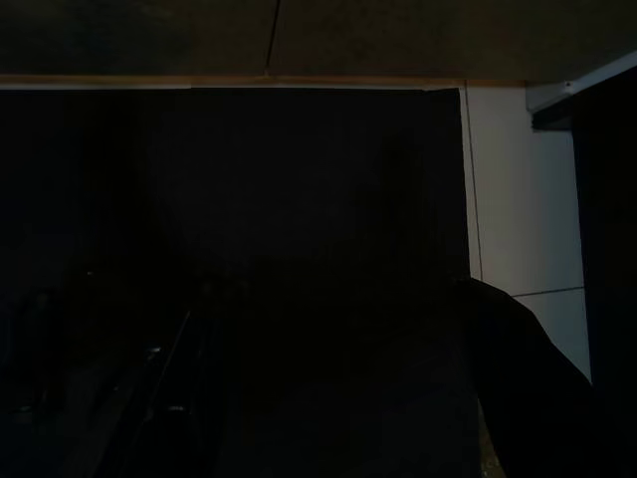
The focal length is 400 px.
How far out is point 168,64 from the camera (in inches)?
22.31

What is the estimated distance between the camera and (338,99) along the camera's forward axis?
0.746 metres

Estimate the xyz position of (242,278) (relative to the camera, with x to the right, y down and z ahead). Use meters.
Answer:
(-0.132, 0.087, 0.700)

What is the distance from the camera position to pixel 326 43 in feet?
1.782

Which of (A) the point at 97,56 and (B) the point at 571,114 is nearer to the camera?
(A) the point at 97,56

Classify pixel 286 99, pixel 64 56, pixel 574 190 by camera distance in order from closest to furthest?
pixel 64 56 < pixel 286 99 < pixel 574 190

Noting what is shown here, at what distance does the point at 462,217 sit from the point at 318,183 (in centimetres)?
30.4

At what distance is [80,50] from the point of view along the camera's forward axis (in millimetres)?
510

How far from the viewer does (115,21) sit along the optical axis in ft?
1.488

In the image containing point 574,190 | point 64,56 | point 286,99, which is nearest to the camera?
point 64,56

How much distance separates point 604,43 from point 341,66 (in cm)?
39.0

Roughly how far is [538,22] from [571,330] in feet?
2.137

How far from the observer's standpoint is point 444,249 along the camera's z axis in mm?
796

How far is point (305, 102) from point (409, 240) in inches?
12.74

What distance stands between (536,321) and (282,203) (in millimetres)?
640

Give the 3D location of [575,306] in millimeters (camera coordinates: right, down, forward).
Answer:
(560, 171, 875)

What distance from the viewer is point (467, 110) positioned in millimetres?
811

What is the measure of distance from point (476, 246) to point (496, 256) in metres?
0.051

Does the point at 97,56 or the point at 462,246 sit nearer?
the point at 97,56

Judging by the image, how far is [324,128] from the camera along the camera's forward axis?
2.426 ft

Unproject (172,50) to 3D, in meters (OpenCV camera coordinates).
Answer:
(-0.190, -0.231, 0.527)

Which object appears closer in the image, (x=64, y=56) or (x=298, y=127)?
(x=64, y=56)

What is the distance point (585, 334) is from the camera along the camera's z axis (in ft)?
2.894
